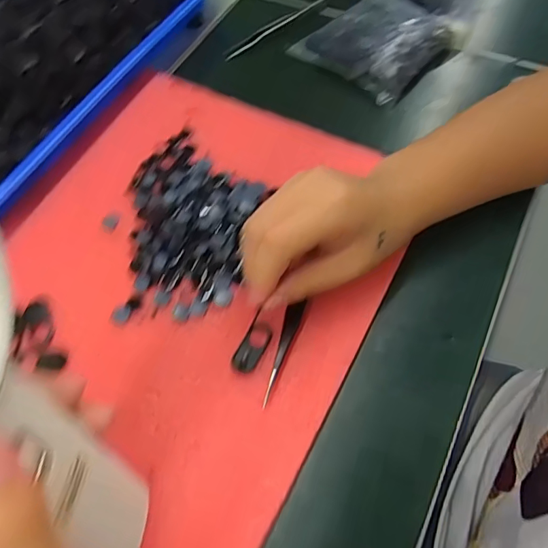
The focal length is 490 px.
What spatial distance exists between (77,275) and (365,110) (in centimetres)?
24.7

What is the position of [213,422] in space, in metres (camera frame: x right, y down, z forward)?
(-0.032, 0.077, 0.263)

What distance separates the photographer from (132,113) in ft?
1.25

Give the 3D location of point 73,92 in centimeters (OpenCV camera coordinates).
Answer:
(-15.4, -13.9, 36.4)

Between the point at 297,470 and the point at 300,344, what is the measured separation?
0.211ft

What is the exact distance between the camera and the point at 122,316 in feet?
0.96

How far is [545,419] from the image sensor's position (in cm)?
31.6

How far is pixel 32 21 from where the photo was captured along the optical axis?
41.8cm

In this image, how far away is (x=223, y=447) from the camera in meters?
0.26

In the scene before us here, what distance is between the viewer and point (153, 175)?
34.0cm

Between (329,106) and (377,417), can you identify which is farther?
(329,106)

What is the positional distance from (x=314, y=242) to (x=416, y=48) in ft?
0.76

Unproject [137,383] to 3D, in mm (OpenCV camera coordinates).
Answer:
(-76, 60, 276)

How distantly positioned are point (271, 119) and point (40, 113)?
0.585 ft

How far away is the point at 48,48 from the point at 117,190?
16.1cm

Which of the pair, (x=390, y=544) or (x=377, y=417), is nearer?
(x=390, y=544)

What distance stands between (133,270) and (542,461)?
26.8cm

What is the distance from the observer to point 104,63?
0.38 metres

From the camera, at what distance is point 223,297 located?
29.8 centimetres

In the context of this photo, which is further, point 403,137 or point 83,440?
point 403,137

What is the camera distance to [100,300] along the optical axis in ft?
0.98

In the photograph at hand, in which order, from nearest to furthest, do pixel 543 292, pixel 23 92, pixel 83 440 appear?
pixel 83 440 → pixel 23 92 → pixel 543 292

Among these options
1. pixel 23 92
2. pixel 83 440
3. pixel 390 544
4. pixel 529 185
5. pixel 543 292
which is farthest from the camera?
pixel 543 292
